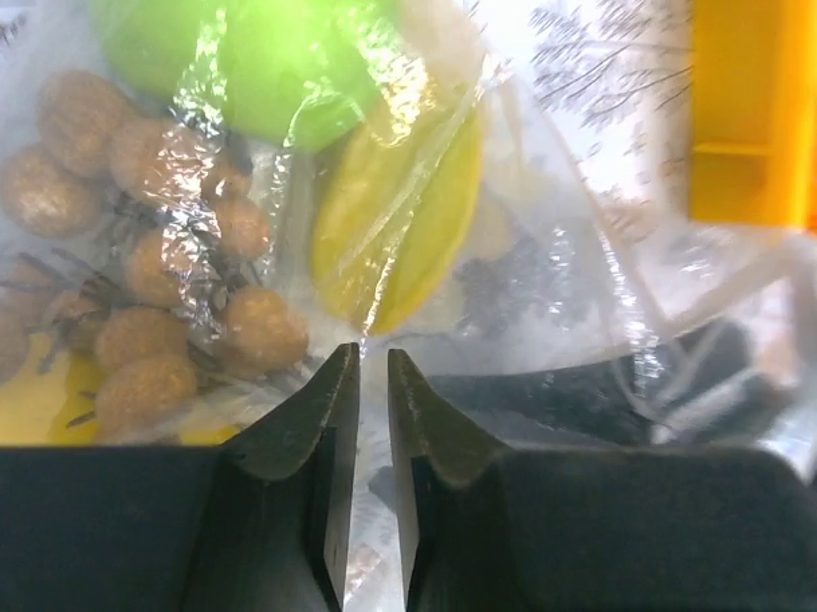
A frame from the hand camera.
[request] whats the distance to the green apple from the gripper fingers
(in centimeters) Leave out the unit.
[reply] 9.0
